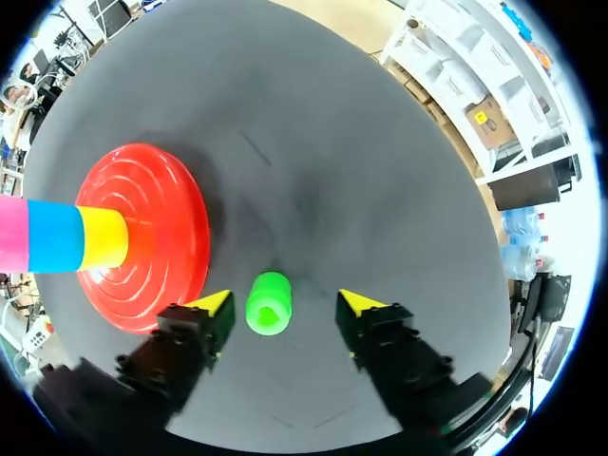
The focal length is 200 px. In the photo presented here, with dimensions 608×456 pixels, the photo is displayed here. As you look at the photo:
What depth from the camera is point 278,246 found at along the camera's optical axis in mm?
147

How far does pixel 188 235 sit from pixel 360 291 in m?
0.135

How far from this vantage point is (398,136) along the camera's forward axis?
159mm

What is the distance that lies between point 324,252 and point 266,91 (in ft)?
0.491

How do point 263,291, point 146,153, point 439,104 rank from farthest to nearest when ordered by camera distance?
1. point 439,104
2. point 146,153
3. point 263,291

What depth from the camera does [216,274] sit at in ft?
0.467

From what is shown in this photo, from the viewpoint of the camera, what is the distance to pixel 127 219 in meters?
0.117

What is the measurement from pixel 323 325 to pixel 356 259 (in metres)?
0.059

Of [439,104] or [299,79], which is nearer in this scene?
[299,79]

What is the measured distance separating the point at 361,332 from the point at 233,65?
0.801 feet

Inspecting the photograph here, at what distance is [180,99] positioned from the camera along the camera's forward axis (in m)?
0.150

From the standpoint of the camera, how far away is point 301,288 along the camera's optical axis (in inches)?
5.75

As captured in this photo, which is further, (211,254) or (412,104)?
(412,104)

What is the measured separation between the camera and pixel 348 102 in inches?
6.24

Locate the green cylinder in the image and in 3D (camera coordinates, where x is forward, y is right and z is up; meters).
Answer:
[268,302], at (0.092, -0.012, -0.039)

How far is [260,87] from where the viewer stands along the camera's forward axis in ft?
0.507

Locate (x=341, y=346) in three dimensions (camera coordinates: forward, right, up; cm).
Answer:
(14.4, 4.2, -10.6)

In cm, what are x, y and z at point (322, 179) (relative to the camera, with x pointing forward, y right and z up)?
(15.2, 2.3, 3.3)
